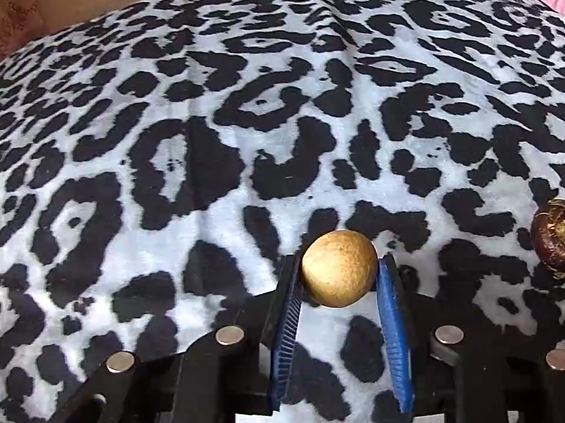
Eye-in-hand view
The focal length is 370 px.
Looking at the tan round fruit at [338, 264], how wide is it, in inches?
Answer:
1.0
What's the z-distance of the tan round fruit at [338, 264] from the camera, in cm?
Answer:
11.3
